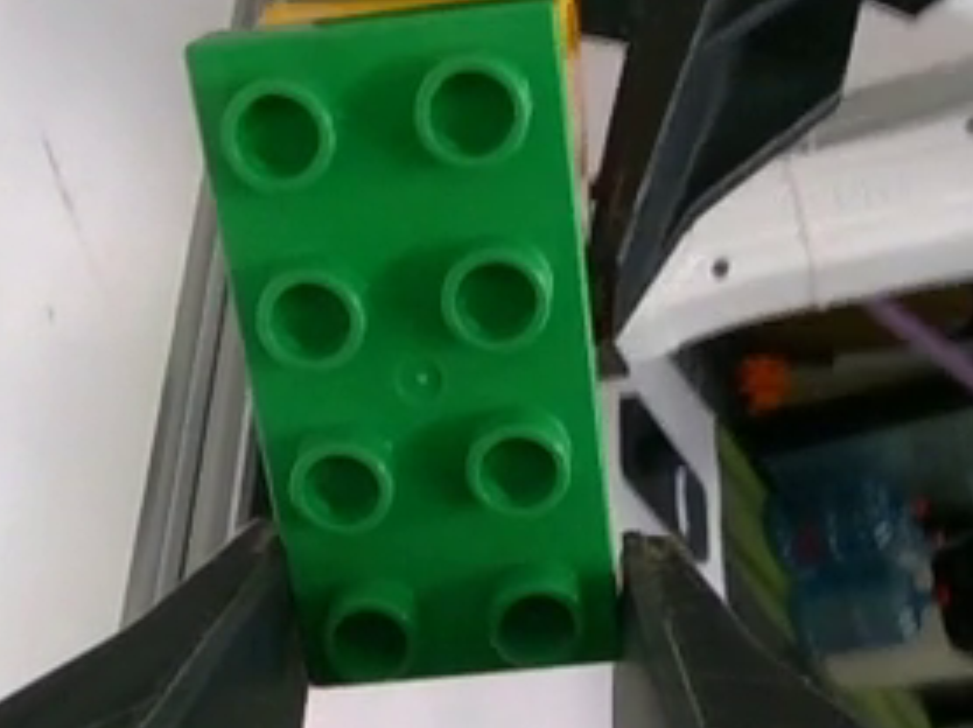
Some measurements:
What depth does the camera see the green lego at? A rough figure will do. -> 12 cm
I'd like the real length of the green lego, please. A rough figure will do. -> 6 cm
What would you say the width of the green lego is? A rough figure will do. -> 3 cm
